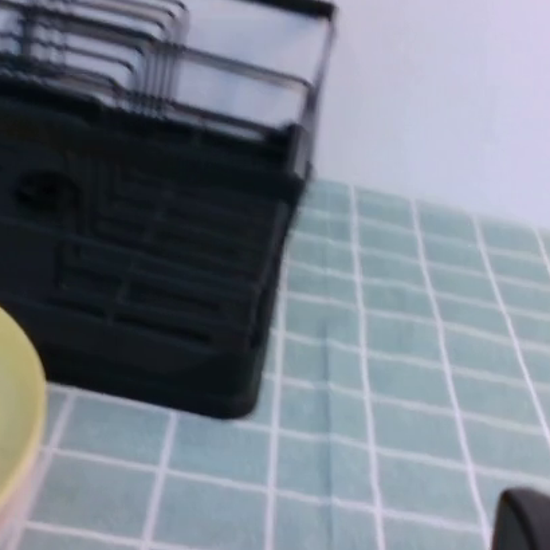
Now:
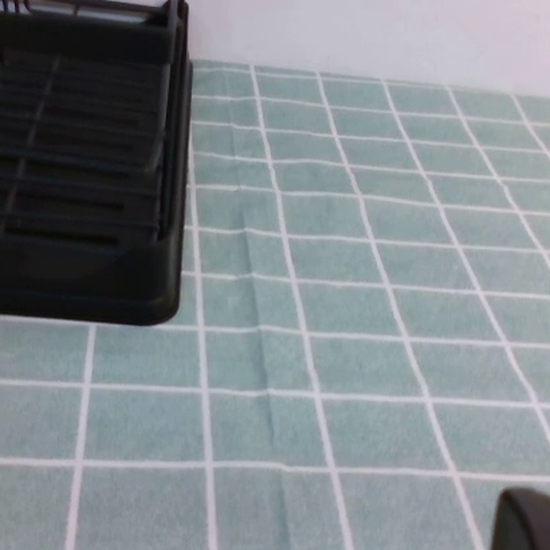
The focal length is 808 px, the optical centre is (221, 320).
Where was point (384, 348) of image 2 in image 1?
[448, 473]
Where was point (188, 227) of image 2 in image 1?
[274, 331]
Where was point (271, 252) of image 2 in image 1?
[349, 365]
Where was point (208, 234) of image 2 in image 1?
[293, 341]
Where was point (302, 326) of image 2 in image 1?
[371, 441]
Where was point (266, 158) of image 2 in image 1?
[355, 276]
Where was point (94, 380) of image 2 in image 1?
[170, 466]
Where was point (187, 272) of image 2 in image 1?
[268, 375]
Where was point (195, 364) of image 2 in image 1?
[265, 464]
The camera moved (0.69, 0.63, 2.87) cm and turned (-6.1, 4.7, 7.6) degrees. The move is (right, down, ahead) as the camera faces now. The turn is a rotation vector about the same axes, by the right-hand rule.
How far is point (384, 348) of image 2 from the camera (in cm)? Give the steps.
Match in image 1: (448, 473)
Lens distortion: small
With the camera's turn undone = (448, 473) rotated by (6.1, -4.7, -7.6) degrees = (388, 358)
Parallax in y = 358 - 348 = 10 px
Pixels from centre = 358 - 320 = 38 px
Depth = (focal length × move down - pixels from centre × move ahead) / parallax = (808 × 0.63 - 38 × 2.87) / 10 = (509.04 - 109.06) / 10 = 399.98 / 10 = 40.0 cm
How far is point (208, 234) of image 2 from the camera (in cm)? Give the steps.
Match in image 1: (293, 341)
Lens distortion: small
With the camera's turn undone = (293, 341) rotated by (6.1, -4.7, -7.6) degrees = (223, 250)
Parallax in y = 250 - 234 = 16 px
Pixels from centre = 250 - 320 = -70 px
Depth = (focal length × move down - pixels from centre × move ahead) / parallax = (808 × 0.63 - (-70) × 2.87) / 16 = (509.04 - (-200.9)) / 16 = 709.94 / 16 = 44.4 cm
